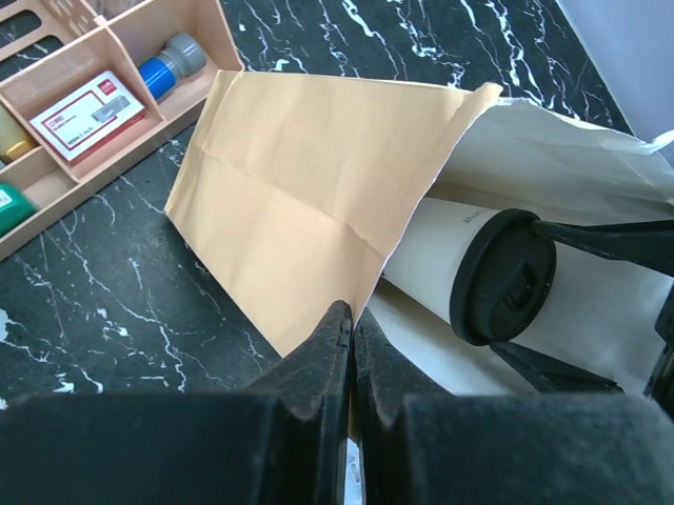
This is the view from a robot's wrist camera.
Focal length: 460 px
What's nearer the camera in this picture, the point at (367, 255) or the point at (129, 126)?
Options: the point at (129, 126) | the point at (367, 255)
the point at (367, 255)

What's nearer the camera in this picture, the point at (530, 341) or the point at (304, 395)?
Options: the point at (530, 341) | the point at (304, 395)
the point at (304, 395)

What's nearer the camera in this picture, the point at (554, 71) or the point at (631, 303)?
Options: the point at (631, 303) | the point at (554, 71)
the point at (631, 303)

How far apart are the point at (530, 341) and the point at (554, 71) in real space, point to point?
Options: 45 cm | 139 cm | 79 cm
45 cm

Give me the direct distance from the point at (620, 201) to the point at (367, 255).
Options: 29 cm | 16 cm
16 cm

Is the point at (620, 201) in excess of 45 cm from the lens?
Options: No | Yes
No

